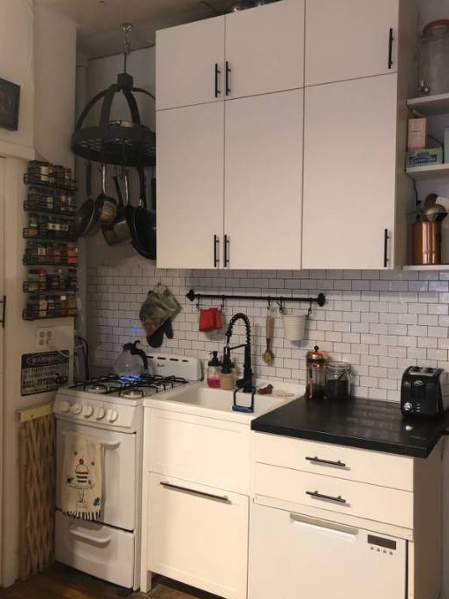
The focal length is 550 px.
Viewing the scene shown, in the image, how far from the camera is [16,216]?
8.86ft

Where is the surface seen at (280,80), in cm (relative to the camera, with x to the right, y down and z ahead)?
(25, -97, 243)

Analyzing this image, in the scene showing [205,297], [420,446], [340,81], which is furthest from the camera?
[205,297]

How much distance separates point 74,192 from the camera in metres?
2.97

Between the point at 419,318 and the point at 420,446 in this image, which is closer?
the point at 420,446

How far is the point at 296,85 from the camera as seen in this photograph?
240cm

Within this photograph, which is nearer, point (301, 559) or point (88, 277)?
point (301, 559)

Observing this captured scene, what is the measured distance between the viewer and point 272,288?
2855mm

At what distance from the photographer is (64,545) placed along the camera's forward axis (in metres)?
2.83

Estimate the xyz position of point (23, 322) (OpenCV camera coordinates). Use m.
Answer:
(-1.00, 0.12, 2.75)

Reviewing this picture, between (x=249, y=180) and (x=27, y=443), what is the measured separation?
168 cm

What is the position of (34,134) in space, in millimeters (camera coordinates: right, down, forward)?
(-970, -842, 2806)

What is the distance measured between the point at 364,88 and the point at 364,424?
1.36 metres

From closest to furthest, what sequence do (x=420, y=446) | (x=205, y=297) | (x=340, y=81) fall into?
(x=420, y=446), (x=340, y=81), (x=205, y=297)

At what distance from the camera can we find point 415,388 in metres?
2.25

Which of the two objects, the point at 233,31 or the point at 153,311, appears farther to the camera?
the point at 153,311

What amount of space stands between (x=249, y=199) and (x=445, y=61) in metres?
1.02

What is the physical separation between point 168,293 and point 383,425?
4.81ft

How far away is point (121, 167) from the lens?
129 inches

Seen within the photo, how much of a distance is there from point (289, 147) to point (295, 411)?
3.77ft

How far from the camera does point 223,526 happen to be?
2404 mm

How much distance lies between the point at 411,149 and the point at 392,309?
28.2 inches

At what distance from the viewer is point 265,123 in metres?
2.48
